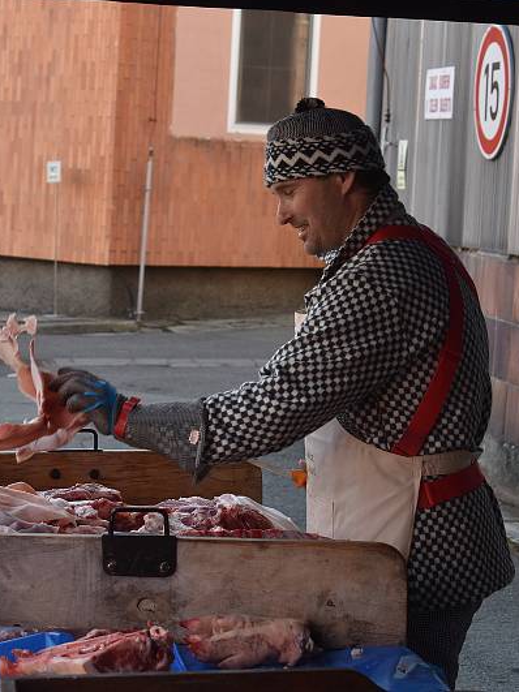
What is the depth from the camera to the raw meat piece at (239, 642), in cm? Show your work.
Opposite edges: (183, 642), (314, 642)
Real span across the line of sight ≈ 27.4 cm
Apparent span = 314 - 183 = 131 px
Focal length ≈ 1390 px
Depth = focal length · real span / apparent span = 1390 · 27.4 / 131 = 290.7 cm
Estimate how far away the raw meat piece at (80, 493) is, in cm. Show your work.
Opposite edges: (38, 492), (120, 492)
Real span across the line of sight ≈ 22.2 cm
Apparent span = 120 - 38 = 82 px
Depth = focal length · real span / apparent span = 1390 · 22.2 / 82 = 376.3 cm
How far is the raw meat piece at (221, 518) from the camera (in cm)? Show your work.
Opposite edges: (170, 525), (299, 528)
Real span across the line of sight ≈ 32.2 cm
Apparent span = √((299 - 170)² + (528 - 525)²) = 129 px
Depth = focal length · real span / apparent span = 1390 · 32.2 / 129 = 347.0 cm
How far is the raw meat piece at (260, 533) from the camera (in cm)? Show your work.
Opposite edges: (182, 533), (318, 535)
Real span across the line of sight ≈ 31.9 cm
Apparent span = √((318 - 182)² + (535 - 533)²) = 136 px
Depth = focal length · real span / apparent span = 1390 · 31.9 / 136 = 326.0 cm
